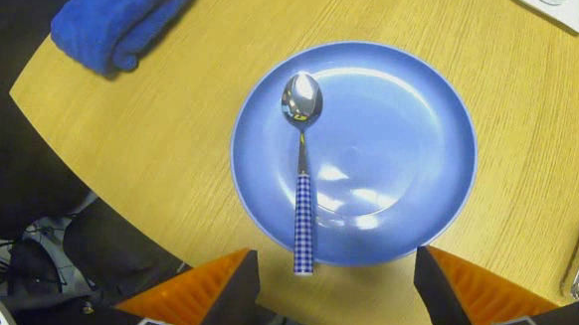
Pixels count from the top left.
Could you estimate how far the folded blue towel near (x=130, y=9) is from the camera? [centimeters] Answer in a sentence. The depth at the folded blue towel near (x=130, y=9) is 29.4 centimeters.
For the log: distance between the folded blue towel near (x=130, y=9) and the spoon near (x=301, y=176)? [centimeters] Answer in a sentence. The distance of the folded blue towel near (x=130, y=9) from the spoon near (x=301, y=176) is about 27.9 centimeters.
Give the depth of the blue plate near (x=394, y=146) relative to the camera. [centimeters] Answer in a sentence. The depth at the blue plate near (x=394, y=146) is 27.2 centimeters.
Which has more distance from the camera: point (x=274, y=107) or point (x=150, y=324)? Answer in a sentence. Measured from the camera, the farther of point (x=150, y=324) and point (x=274, y=107) is point (x=274, y=107).
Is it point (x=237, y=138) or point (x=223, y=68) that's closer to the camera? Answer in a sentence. Looking at point (x=237, y=138) and point (x=223, y=68), what sits nearer the lens is point (x=237, y=138).
